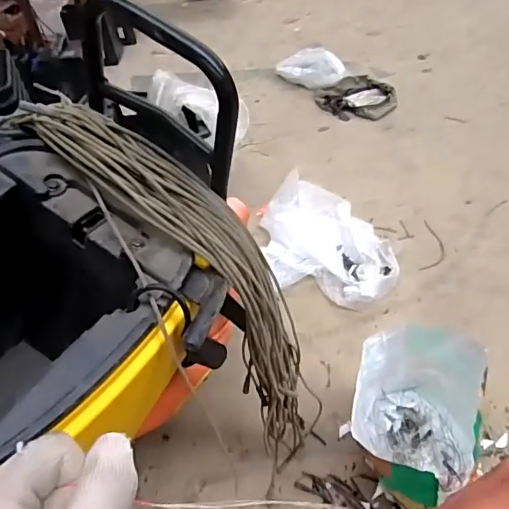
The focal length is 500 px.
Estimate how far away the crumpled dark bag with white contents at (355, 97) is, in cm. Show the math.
Edge pixels: (313, 97), (396, 97)
Physical size ≈ 31.4 cm
Apparent size = 396 − 313 = 83 px
Depth = focal length × physical size / apparent size = 500 × 31.4 / 83 = 189.2 cm
